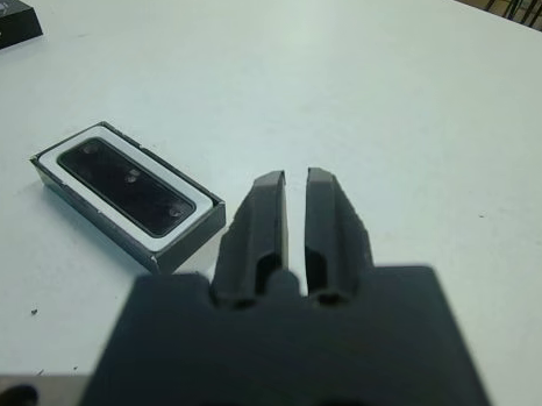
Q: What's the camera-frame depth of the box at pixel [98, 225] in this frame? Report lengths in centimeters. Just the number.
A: 19.2
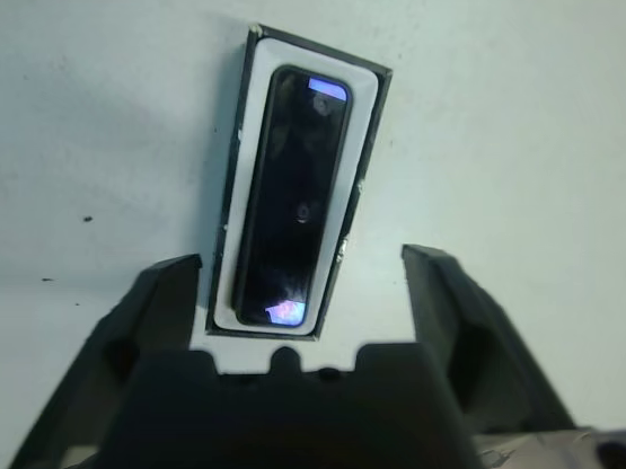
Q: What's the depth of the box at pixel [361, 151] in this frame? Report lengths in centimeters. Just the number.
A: 12.1
